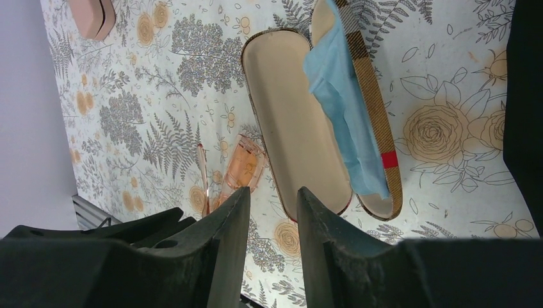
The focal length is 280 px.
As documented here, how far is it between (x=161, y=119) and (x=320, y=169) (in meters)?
0.26

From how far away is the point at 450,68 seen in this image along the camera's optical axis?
17.9 centimetres

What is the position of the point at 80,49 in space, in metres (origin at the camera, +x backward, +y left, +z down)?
(-0.495, 0.351, -0.195)

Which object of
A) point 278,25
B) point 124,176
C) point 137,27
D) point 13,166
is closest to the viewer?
point 278,25

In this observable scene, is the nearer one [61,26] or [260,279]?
[260,279]

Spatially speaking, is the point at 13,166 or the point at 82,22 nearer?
the point at 82,22

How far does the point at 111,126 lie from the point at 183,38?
0.25m

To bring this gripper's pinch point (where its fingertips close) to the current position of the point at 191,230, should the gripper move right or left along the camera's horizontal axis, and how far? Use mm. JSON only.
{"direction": "left", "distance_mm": 26}

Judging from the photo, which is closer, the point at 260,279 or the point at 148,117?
the point at 260,279

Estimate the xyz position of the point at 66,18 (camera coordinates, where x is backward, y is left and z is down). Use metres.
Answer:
(-0.502, 0.381, -0.254)

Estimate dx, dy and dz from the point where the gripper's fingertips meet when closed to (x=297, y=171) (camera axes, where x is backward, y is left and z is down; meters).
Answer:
(-0.078, -0.020, -0.007)

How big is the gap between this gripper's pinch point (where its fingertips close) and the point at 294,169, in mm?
79

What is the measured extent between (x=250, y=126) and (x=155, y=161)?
0.671ft

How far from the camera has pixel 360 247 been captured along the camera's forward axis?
0.227 feet

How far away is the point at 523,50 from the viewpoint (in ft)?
0.50

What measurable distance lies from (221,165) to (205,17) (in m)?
0.17

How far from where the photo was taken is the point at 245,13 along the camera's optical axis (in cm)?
26.6

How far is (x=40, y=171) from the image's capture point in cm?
62.8

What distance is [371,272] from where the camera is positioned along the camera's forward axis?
1.73 inches

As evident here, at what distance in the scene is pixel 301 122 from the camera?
0.822 ft

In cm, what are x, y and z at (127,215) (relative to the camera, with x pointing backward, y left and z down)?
(-52.2, 27.9, 11.0)

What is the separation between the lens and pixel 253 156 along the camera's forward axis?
0.976 feet

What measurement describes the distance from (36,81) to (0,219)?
1.006ft

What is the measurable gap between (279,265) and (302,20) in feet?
0.82

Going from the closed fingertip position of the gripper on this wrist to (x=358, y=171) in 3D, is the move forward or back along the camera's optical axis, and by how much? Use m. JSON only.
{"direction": "forward", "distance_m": 0.073}

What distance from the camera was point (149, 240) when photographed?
225 millimetres

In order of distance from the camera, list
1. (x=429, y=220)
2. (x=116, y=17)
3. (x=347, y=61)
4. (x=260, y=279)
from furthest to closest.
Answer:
(x=116, y=17) > (x=260, y=279) > (x=429, y=220) > (x=347, y=61)
